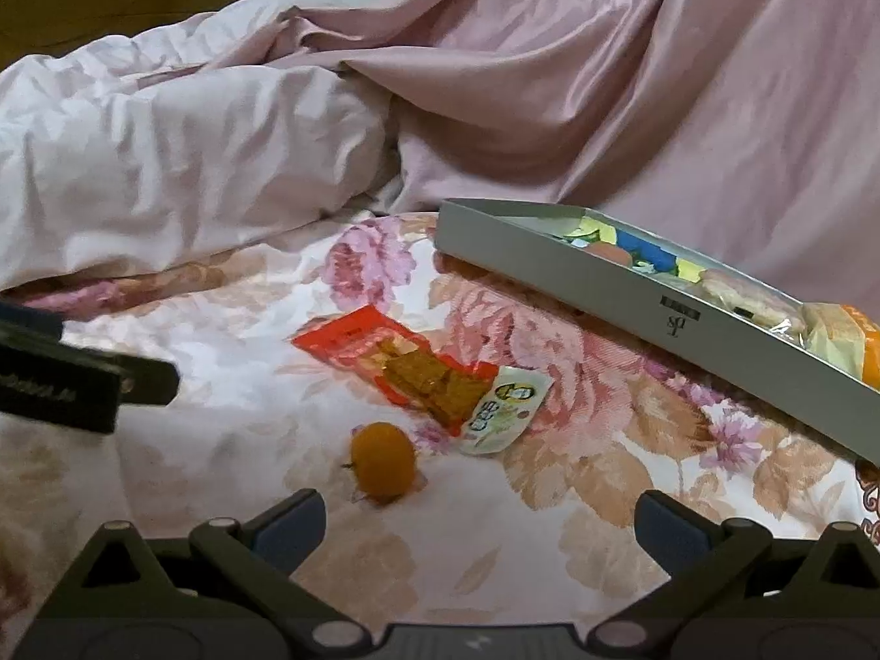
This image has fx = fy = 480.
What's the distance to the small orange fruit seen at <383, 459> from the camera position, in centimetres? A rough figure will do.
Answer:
Close to 23 cm.
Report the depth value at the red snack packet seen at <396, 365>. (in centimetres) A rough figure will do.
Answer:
The red snack packet seen at <396, 365> sits about 31 cm away.
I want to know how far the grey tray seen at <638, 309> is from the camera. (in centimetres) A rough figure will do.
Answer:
It's roughly 27 cm from the lens.
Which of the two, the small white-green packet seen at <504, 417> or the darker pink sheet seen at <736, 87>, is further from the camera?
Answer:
the darker pink sheet
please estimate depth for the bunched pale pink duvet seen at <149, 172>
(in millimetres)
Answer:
Approximately 285 mm.
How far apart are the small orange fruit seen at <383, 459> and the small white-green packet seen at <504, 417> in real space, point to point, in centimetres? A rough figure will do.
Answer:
~9 cm
